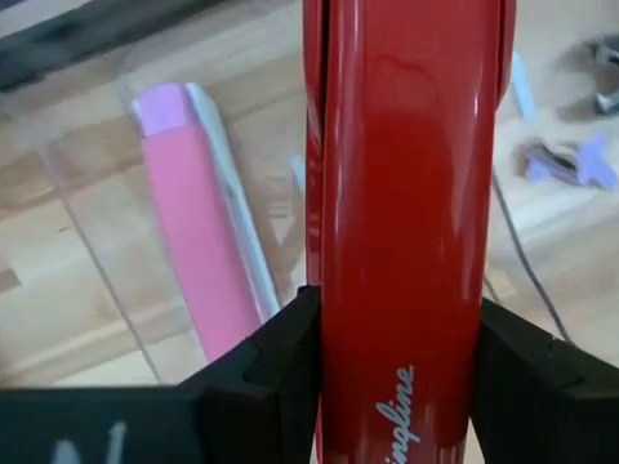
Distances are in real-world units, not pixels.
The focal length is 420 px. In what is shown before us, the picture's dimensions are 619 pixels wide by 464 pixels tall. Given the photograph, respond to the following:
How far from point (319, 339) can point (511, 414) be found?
0.039 meters

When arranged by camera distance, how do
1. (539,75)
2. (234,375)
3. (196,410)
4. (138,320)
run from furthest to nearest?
(138,320) → (539,75) → (234,375) → (196,410)

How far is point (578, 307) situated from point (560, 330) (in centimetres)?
2.1

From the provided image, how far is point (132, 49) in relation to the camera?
261 millimetres

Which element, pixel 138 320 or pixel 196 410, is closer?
pixel 196 410

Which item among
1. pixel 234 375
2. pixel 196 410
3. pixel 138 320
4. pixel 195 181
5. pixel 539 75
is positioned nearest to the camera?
pixel 196 410

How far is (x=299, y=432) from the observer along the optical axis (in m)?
0.075

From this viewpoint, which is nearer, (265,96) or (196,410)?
(196,410)

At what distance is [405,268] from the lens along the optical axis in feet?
0.235

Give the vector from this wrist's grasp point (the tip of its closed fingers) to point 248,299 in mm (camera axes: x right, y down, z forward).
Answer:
(-52, 14, 107)

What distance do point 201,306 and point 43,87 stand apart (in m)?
0.172

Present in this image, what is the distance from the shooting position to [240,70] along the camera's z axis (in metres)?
0.260

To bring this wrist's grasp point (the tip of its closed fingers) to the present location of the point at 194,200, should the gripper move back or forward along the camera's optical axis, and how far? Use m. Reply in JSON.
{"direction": "forward", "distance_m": 0.103}

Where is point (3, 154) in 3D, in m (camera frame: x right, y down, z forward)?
(-0.187, -0.048, 0.274)

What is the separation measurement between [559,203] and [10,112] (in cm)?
35.3

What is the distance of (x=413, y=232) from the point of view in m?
0.070

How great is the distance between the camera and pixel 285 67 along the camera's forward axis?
259 millimetres

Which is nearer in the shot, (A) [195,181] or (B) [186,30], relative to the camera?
(A) [195,181]

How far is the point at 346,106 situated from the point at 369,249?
0.024 meters

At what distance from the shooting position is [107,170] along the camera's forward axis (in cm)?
27.5

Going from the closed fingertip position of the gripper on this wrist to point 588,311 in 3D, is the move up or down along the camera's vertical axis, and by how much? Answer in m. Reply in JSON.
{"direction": "down", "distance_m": 0.037}

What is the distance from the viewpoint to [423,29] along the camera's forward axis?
0.066 meters

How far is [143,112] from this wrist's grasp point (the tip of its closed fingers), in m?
0.175

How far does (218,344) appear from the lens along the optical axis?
214mm

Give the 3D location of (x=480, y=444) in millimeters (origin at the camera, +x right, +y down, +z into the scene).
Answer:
(35, 43, 81)

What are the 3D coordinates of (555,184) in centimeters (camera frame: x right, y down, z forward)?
(16.6, -3.2, 26.6)

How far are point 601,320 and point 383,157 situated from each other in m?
0.301
